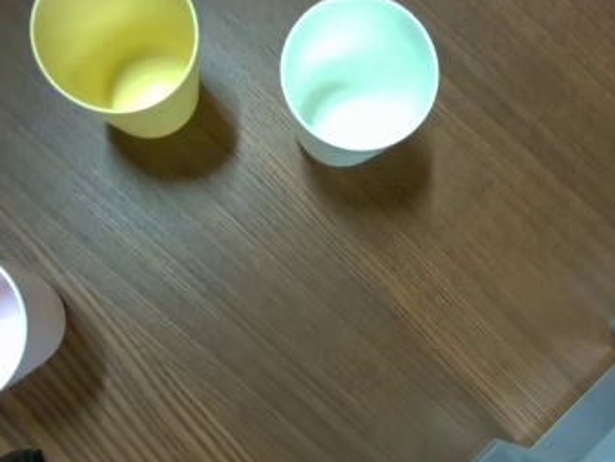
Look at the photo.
Operator: Point (329, 329) and point (584, 386): distance?
[a] 6.2 centimeters [b] 16.6 centimeters [c] 10.2 centimeters
Robot: [b]
Operator: From where this photo was taken, how far away is point (236, 145)?
[a] 10.5 centimeters [b] 36.5 centimeters [c] 19.6 centimeters
Robot: [b]
Operator: At what distance from the camera does point (528, 190) appear?
[a] 18.7 centimeters [b] 9.4 centimeters [c] 37.2 centimeters
Robot: [c]
